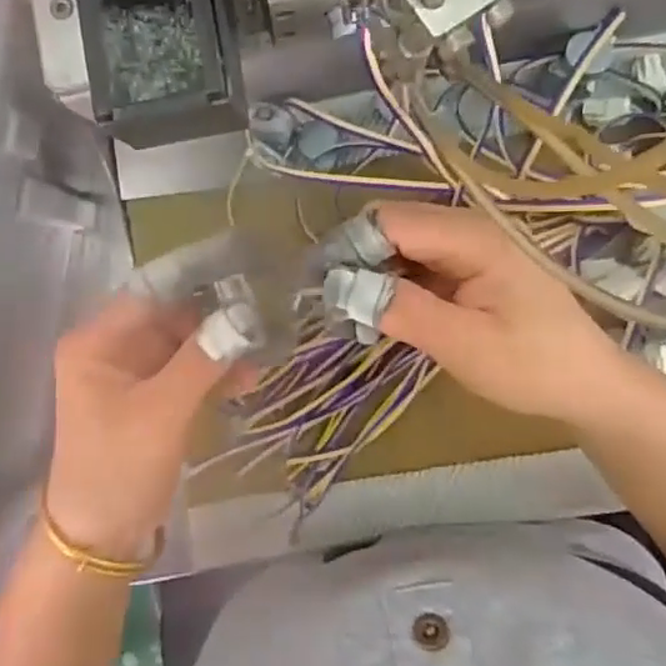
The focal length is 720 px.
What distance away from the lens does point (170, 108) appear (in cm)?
25.6

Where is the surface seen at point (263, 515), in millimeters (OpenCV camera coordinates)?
(-44, 103, 434)

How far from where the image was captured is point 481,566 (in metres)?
0.296

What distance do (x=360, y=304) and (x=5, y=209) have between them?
22.4 centimetres

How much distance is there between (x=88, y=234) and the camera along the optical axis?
0.495 metres

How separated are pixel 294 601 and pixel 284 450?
144 millimetres

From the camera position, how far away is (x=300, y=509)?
0.437 m

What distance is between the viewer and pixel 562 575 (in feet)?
0.945

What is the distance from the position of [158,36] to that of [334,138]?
133 millimetres

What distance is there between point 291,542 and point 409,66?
302 mm

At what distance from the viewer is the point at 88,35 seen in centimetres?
25.6

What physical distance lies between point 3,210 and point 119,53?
0.129m

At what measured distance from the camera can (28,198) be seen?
0.381 meters

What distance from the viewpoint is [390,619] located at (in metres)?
0.277

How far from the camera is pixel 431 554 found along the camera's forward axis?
30.9 cm

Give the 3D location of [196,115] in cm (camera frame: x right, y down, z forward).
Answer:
(-5.3, -8.3, 26.0)

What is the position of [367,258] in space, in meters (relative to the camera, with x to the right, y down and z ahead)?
(0.010, -0.028, 0.251)
